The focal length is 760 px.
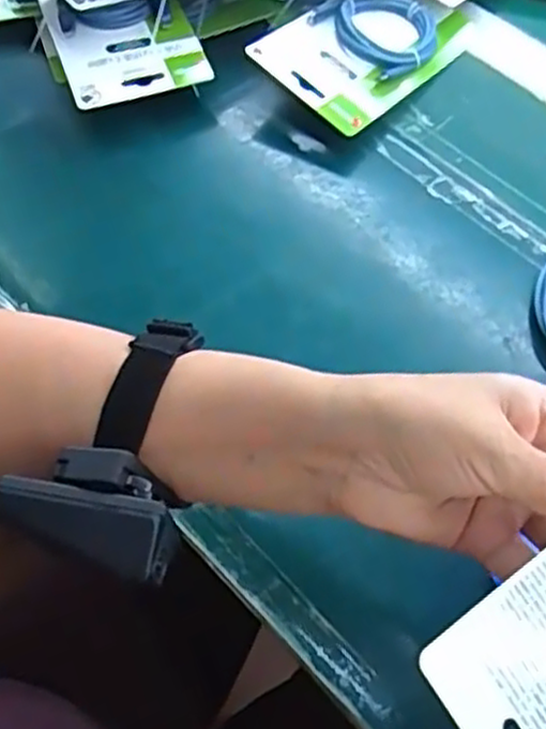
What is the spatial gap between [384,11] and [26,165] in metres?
0.296

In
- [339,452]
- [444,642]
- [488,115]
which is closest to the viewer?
[444,642]

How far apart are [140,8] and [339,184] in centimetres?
20.1

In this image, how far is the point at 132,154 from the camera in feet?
1.851

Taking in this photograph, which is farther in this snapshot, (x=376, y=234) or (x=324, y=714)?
(x=324, y=714)

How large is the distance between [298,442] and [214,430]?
3.5 centimetres

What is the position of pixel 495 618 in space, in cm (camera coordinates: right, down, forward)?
(7.6, 8.7, 26.1)

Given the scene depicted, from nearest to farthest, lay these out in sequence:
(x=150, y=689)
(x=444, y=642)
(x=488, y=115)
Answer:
(x=444, y=642) < (x=488, y=115) < (x=150, y=689)

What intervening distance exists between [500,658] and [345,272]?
0.905 feet

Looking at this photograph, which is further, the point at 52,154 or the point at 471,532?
the point at 52,154

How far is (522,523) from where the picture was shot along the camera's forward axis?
298 millimetres

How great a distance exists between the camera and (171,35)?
56.6 centimetres

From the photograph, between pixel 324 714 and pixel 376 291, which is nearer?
pixel 376 291

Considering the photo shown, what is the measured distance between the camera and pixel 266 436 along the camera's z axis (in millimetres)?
299

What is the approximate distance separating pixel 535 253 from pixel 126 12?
0.341 m

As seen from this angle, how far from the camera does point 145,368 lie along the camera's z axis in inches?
12.56

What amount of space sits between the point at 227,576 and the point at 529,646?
0.177m

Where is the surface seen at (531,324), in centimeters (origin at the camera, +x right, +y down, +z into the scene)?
(15.9, -2.5, 46.5)

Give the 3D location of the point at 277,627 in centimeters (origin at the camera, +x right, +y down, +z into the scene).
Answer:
(0.2, 13.2, 38.4)

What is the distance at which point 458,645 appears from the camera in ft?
0.843

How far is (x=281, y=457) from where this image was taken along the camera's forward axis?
298mm

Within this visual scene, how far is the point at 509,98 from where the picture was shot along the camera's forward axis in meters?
0.556

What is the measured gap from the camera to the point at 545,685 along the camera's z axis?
25.8 cm
